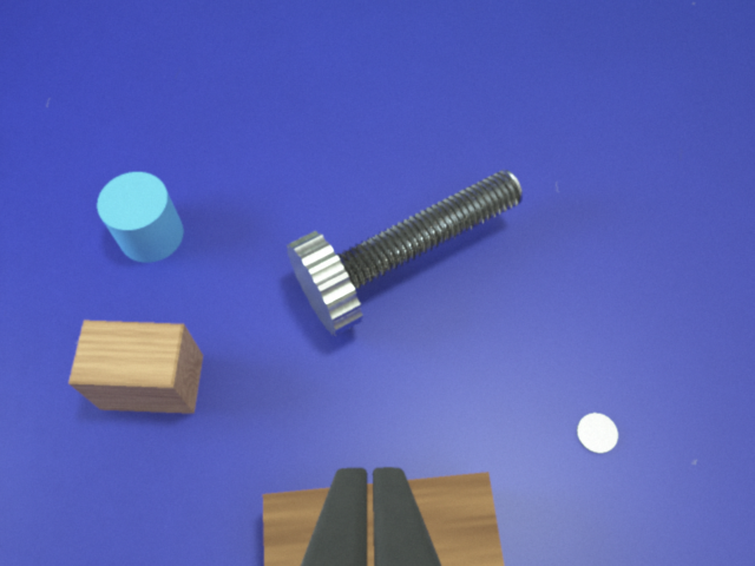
up-down alignment to the block located at (440, 504), tool frame (m; positive means down): +0.084
Image-frame vertical shift to point the jaws at the cylinder: up
the block located at (440, 504) horizontal side vs hand: right
